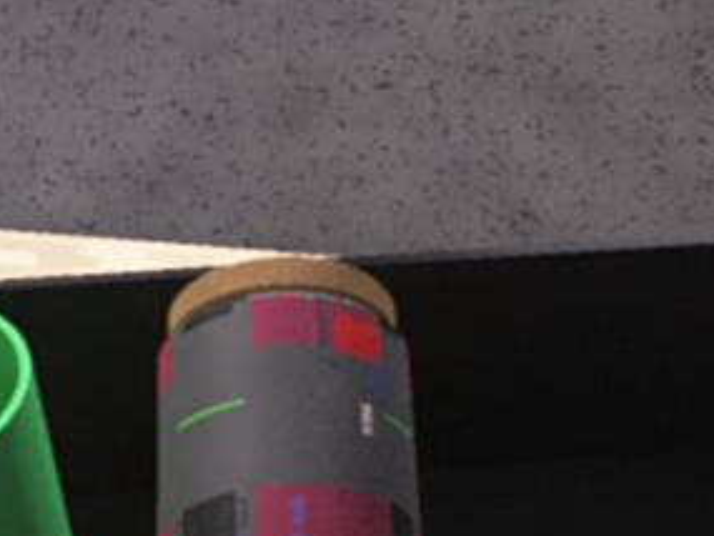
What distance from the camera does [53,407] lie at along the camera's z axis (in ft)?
2.754

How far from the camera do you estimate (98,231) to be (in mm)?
1392

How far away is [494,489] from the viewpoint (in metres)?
0.881

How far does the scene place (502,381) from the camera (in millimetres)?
861

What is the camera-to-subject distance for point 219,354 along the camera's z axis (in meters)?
0.702

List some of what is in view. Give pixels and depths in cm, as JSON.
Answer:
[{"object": "jar", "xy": [286, 494], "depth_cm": 66.7}]

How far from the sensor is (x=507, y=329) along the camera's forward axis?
843mm

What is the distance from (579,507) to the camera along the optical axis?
87.4cm
